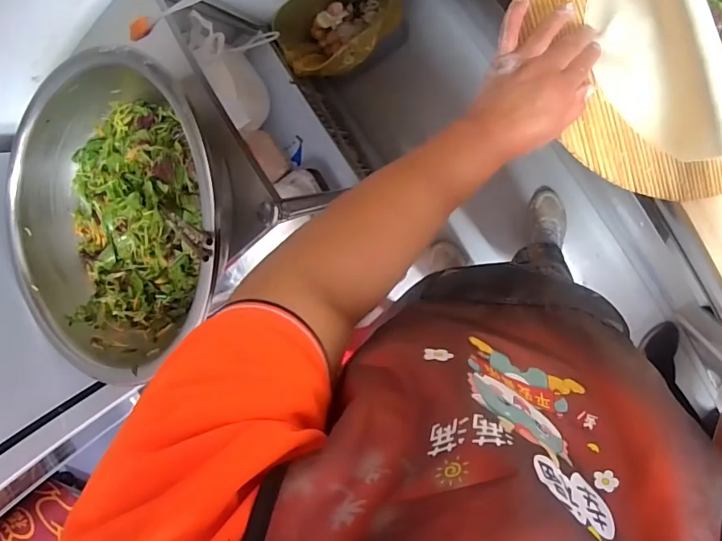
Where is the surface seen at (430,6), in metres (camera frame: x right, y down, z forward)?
(0.161, -0.735, 1.234)

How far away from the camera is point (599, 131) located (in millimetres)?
447

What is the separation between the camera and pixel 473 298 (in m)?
0.406

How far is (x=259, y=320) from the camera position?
0.977 feet

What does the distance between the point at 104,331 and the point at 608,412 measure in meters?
0.674

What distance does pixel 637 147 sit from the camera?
0.442m

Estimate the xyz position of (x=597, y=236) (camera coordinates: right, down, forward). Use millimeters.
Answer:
(646, -96, 1248)

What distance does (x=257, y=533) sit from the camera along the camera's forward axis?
175mm

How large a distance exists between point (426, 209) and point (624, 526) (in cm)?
28.3

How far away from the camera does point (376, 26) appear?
1.009 meters

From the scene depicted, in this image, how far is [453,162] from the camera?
407 millimetres

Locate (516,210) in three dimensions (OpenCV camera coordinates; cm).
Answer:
(41.0, -16.1, 126.2)

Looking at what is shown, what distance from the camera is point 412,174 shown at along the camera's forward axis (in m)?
0.400

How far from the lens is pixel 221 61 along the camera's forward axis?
0.847 meters

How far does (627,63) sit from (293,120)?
0.747m

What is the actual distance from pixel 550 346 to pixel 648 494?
136mm

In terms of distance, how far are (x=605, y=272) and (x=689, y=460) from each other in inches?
46.63
